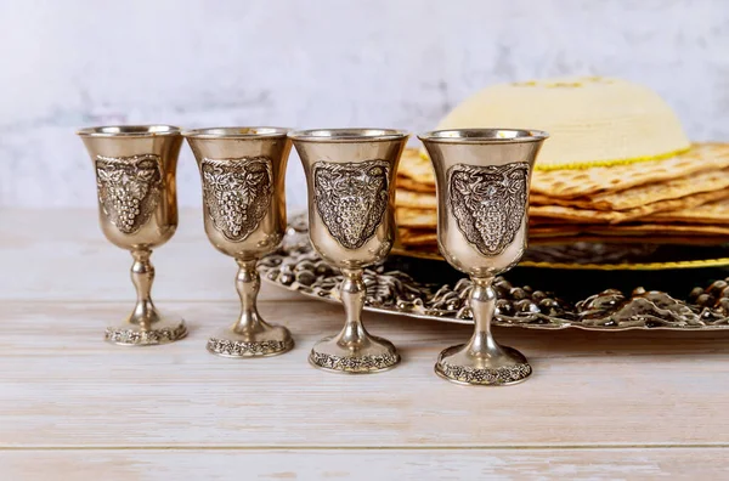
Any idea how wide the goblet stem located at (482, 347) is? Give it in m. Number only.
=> 0.055
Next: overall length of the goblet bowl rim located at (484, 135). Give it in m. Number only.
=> 0.066
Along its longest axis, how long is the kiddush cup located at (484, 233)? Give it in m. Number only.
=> 0.127
